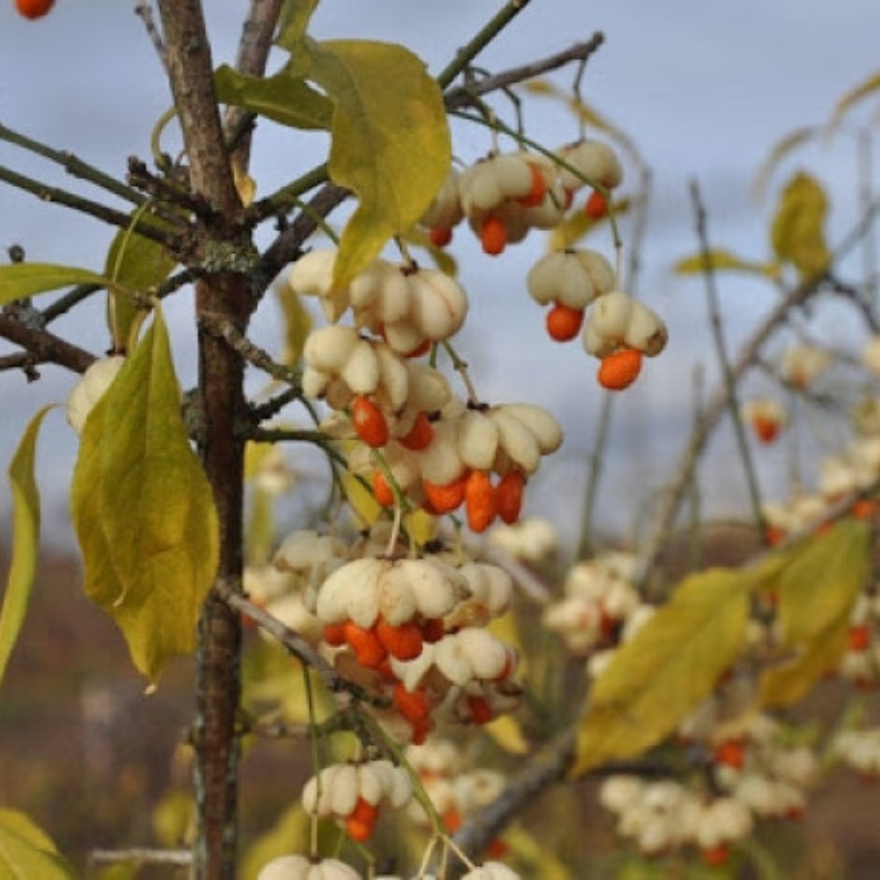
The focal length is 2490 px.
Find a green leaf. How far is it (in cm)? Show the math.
Position in the image: (145, 510)
Endpoints: (152, 679), (156, 310)
Span in the image = √((156 - 152)² + (679 - 310)²) = 369 px
Actual span ≈ 4.7 cm
Depth = focal length × actual span / span in the image = 2490 × 4.7 / 369 = 31.7 cm
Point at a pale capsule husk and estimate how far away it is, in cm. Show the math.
Position in the image: (91, 389)
Endpoints: (70, 423), (114, 356)
Span in the image = √((114 - 70)² + (423 - 356)²) = 80 px
Actual span ≈ 1.1 cm
Depth = focal length × actual span / span in the image = 2490 × 1.1 / 80 = 34.2 cm
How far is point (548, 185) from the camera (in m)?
0.358
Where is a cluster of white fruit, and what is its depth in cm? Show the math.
Position in the image: (398, 627)
Endpoints: (248, 569), (519, 688)
Span in the image = √((519 - 248)² + (688 - 569)²) = 296 px
Actual span ≈ 4.1 cm
Depth = focal length × actual span / span in the image = 2490 × 4.1 / 296 = 34.5 cm
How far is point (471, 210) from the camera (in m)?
0.351
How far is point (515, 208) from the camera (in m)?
0.354
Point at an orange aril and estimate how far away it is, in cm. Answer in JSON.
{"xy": [479, 500], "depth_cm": 32.8}
